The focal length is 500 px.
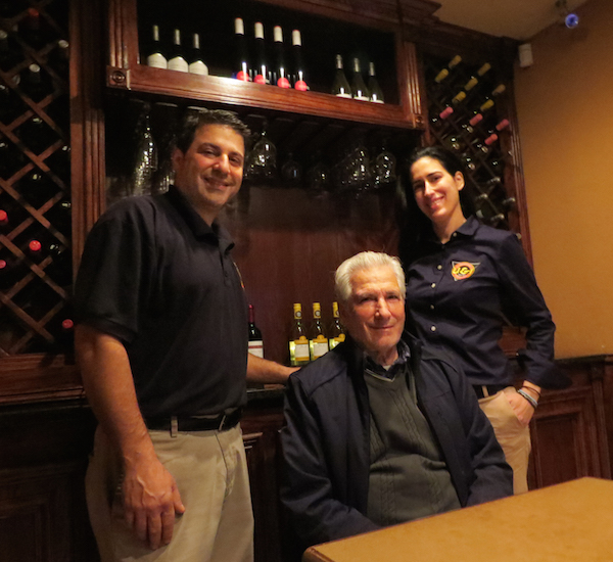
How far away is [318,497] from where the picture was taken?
102 cm

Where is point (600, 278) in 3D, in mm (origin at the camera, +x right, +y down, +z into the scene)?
(1254, -11, 2131)

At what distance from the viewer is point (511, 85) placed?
2.47m

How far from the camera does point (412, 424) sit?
1.12 meters

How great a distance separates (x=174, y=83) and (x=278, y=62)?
0.60 meters

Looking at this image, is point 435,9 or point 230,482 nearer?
point 230,482

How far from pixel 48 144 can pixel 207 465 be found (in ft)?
3.95

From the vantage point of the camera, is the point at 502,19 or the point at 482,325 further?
the point at 502,19

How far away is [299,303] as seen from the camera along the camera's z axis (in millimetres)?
2059

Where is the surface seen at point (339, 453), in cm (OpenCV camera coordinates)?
(7, 37, 107)

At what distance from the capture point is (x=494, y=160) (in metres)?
2.43

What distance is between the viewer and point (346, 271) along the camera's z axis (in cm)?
125

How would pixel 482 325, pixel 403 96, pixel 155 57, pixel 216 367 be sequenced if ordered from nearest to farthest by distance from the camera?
1. pixel 216 367
2. pixel 482 325
3. pixel 155 57
4. pixel 403 96

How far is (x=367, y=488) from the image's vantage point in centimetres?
104

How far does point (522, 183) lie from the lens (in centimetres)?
242

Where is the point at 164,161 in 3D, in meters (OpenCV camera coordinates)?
(-0.51, -0.43, 1.79)

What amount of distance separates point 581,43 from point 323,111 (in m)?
1.27

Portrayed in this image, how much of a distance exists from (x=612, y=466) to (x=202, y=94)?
215cm

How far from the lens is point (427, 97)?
87.8 inches

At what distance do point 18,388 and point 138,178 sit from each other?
0.75 meters

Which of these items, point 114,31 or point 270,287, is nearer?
point 114,31

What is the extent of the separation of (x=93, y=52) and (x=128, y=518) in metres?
1.42

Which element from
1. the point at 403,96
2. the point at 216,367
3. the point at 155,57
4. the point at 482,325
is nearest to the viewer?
the point at 216,367
